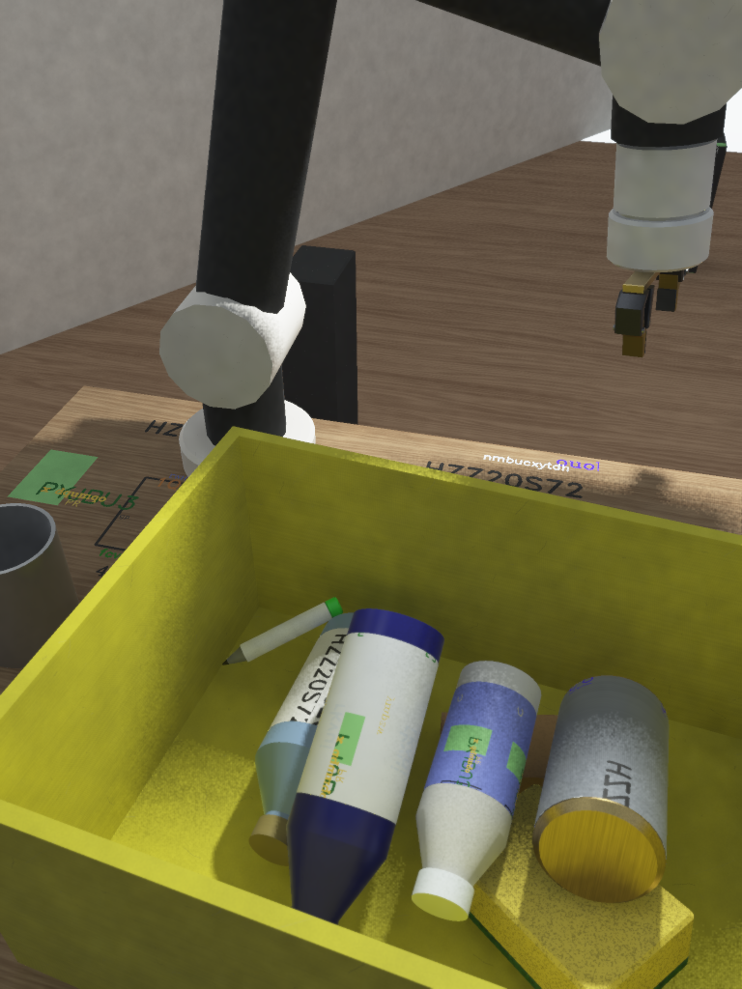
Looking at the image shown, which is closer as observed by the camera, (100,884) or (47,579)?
(100,884)

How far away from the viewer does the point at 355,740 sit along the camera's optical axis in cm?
46.3

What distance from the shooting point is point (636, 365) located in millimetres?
2717

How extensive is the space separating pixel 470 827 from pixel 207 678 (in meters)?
0.249

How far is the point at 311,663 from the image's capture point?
570mm

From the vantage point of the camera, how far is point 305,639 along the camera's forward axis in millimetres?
666

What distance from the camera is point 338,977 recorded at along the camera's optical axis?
13.38 inches

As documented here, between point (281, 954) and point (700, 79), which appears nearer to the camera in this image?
point (281, 954)

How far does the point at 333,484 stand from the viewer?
0.585m

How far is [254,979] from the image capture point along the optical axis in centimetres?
37.3

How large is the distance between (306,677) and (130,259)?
2.684m

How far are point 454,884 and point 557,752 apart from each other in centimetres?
9.4

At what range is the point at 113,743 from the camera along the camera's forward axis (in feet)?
1.693

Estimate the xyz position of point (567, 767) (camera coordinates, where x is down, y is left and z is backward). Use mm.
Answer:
(145, -105, -460)

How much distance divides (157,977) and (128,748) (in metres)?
0.149

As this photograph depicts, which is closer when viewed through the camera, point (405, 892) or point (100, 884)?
point (100, 884)

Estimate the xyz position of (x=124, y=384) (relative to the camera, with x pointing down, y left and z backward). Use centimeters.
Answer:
(-33.4, 75.1, -263.5)
